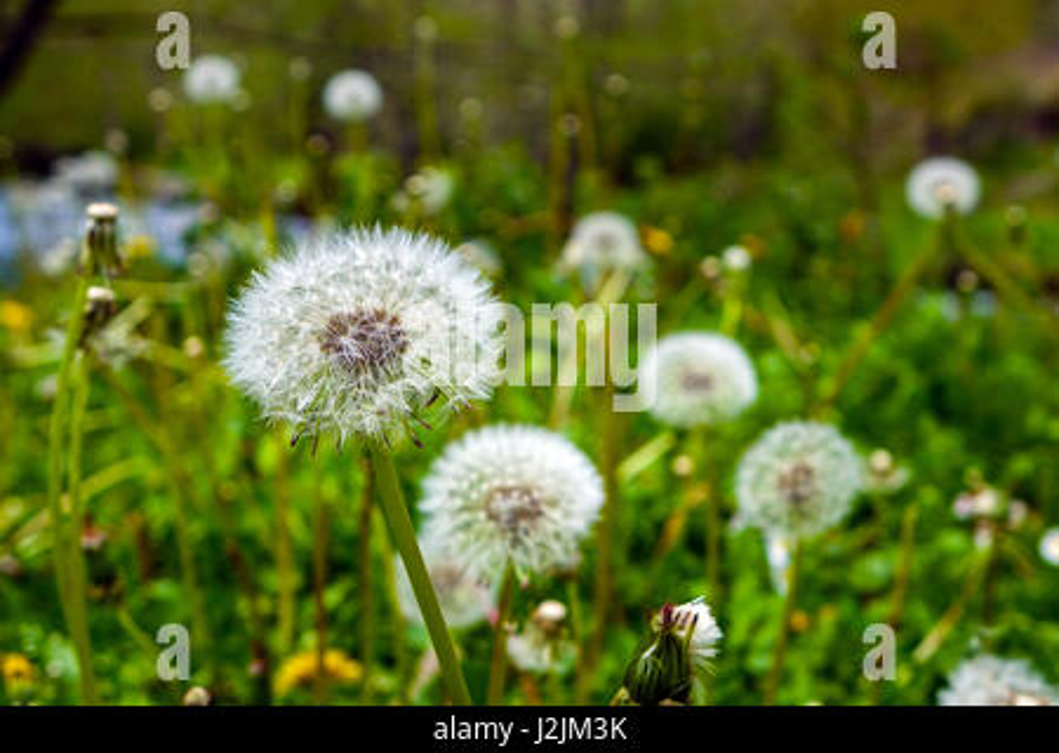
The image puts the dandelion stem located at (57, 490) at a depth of 44.4 cm.
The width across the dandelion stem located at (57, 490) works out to 0.4 cm.
